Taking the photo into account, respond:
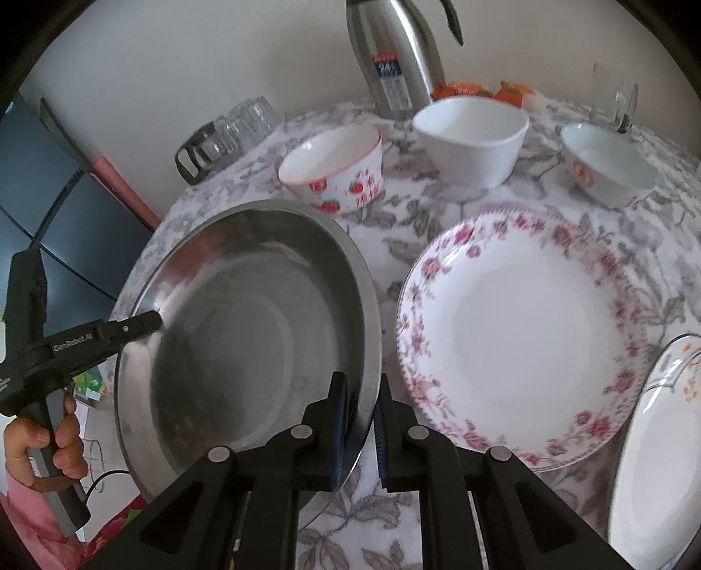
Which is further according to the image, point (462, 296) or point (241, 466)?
point (462, 296)

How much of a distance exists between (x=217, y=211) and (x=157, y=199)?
1084 millimetres

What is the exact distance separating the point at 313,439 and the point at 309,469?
0.010 meters

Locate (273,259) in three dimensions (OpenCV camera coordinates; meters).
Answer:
(-0.060, -0.037, 0.190)

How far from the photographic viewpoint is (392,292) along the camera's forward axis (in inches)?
8.14

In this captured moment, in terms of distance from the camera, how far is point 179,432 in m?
0.158

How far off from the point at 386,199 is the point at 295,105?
1.602ft

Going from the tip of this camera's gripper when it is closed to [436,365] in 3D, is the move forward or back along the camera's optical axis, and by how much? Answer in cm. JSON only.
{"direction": "forward", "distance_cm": 3.5}

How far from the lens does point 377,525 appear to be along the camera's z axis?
0.133m

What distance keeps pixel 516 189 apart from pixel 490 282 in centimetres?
12.0

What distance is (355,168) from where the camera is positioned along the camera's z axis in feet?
0.697

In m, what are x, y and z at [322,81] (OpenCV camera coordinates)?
(-0.074, -0.505, 0.435)

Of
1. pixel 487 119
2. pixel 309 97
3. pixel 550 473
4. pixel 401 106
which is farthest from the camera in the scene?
pixel 309 97

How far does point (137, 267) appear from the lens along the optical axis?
46.1 cm

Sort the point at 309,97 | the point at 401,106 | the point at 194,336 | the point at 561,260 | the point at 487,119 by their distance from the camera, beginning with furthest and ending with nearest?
the point at 309,97, the point at 401,106, the point at 487,119, the point at 194,336, the point at 561,260

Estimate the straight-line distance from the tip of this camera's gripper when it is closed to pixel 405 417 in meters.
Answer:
0.045

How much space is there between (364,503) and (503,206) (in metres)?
0.264

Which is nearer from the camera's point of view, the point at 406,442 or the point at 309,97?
the point at 406,442

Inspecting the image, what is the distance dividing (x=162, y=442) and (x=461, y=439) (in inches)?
8.52

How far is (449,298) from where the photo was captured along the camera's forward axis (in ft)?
0.603

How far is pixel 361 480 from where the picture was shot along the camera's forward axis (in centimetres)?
15.1

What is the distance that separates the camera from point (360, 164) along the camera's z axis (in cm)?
21.1

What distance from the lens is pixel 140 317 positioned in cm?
17.7

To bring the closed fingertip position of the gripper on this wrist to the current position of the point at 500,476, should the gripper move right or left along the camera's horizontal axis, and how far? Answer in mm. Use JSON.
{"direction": "right", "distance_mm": 38}

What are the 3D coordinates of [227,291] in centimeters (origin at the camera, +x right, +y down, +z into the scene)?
(-10.1, -1.4, 19.5)

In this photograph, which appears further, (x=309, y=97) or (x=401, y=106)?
(x=309, y=97)

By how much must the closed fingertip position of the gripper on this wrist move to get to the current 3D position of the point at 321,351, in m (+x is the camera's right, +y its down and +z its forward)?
(-0.020, -0.012, 0.022)
